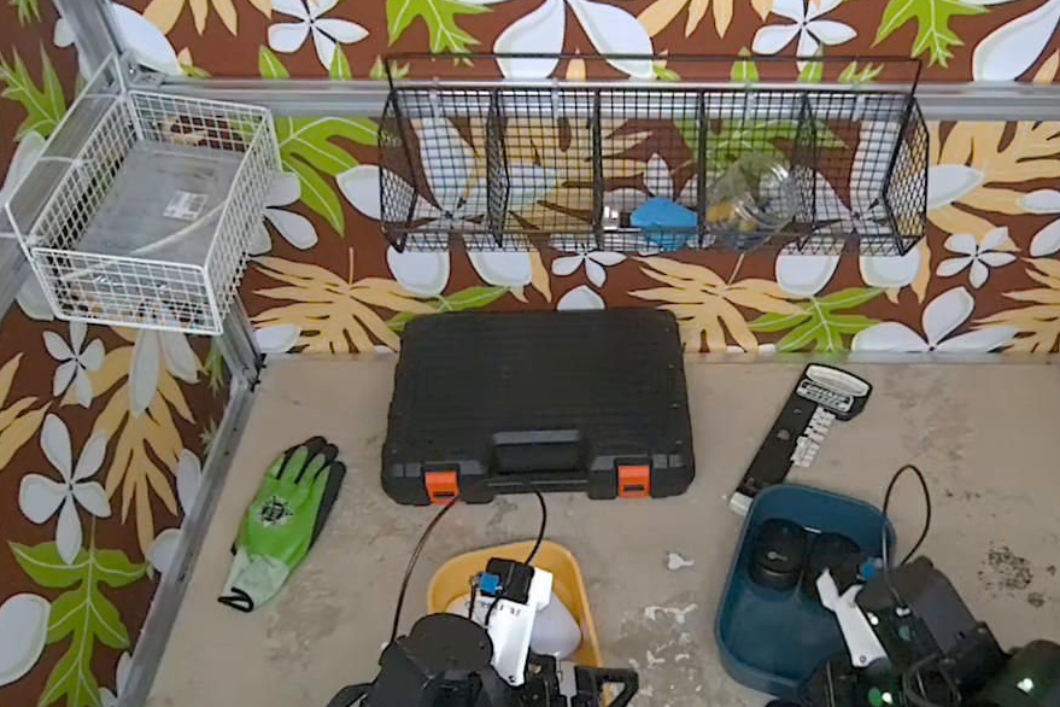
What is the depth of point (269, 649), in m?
0.960
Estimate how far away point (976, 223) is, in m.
1.098
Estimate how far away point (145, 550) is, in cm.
101.8
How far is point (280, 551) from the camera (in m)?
1.023
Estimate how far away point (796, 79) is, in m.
0.944
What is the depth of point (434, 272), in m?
1.154
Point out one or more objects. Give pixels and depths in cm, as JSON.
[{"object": "black wire basket back", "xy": [517, 153], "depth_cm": 99.2}, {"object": "black tool case", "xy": [505, 399], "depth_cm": 110.7}, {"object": "blue object in basket", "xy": [671, 225], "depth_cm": 94.9}, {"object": "green work glove", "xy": [285, 513], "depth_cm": 104.1}]
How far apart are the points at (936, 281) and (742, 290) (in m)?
0.258
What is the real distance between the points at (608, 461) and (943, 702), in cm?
51.0
